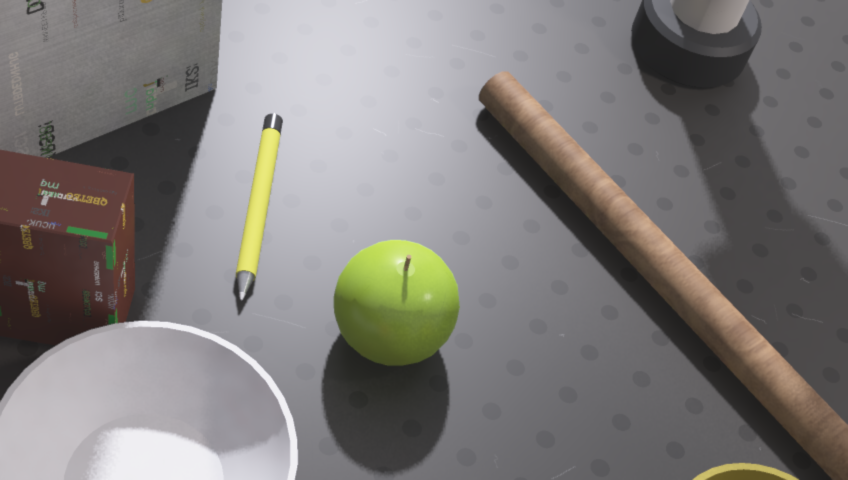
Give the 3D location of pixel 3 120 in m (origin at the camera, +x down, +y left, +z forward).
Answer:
(-0.061, 0.214, 0.663)

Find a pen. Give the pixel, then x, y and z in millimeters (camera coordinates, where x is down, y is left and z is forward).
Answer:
(258, 203), at (-20, 89, 698)

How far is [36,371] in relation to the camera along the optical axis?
588 millimetres

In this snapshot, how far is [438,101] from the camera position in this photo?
78.1 centimetres

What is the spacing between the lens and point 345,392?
650 mm

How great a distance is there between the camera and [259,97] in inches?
29.88

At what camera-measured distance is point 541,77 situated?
2.654ft

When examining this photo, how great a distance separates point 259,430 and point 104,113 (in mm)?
212

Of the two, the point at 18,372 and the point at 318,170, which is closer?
the point at 18,372

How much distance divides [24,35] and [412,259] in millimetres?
216

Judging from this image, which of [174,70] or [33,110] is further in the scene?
[174,70]

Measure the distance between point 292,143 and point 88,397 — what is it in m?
0.202

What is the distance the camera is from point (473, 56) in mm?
810

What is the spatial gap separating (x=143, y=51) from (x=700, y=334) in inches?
13.08

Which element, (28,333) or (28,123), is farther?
(28,123)

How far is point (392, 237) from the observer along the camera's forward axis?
0.713m

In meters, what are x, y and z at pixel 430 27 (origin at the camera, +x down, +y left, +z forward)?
(-0.133, -0.004, 0.819)

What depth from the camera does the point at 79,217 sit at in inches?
22.50
